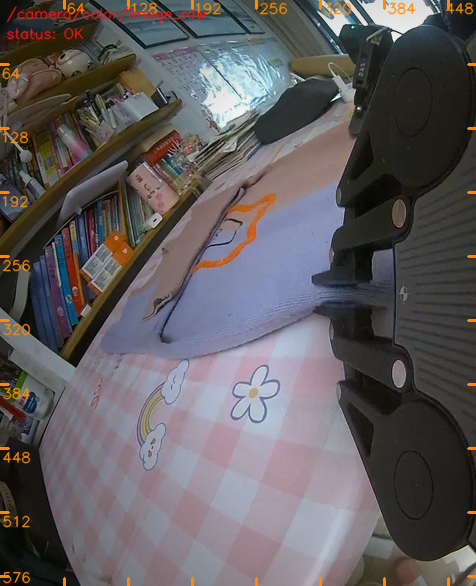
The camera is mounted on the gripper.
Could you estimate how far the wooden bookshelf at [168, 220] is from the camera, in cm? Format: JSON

{"value_cm": 78.1}

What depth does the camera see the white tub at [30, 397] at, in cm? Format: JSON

{"value_cm": 44.6}

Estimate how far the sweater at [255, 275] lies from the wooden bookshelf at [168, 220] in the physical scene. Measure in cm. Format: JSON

{"value_cm": 63.3}

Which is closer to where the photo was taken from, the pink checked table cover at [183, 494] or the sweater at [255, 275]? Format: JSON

{"value": "pink checked table cover"}

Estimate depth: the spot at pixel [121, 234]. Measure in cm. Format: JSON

{"value_cm": 66.6}

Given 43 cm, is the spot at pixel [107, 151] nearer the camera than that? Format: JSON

{"value": false}

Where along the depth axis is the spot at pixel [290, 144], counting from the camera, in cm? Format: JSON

{"value_cm": 58.8}

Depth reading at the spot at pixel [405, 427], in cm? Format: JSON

{"value_cm": 5.3}

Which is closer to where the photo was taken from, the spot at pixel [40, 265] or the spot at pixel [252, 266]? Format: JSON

{"value": "spot at pixel [252, 266]"}

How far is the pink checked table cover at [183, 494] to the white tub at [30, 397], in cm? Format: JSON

{"value_cm": 57.7}

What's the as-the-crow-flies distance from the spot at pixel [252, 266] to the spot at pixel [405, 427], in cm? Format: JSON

{"value_cm": 21.3}

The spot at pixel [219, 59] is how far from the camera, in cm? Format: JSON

{"value_cm": 155.3}

